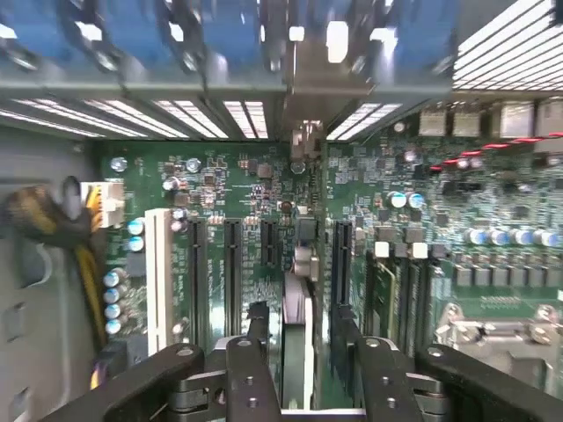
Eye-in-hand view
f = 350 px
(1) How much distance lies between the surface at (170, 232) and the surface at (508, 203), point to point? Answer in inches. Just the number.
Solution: 7.6
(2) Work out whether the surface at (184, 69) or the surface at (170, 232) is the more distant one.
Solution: surface at (170, 232)
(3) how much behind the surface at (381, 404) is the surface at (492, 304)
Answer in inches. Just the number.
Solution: 5.0
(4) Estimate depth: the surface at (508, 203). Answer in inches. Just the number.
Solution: 7.8
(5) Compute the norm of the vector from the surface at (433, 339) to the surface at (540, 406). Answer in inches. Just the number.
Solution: 5.3
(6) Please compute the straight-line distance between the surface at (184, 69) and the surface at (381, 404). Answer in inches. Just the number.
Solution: 3.5
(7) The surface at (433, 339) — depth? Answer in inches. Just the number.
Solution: 8.0
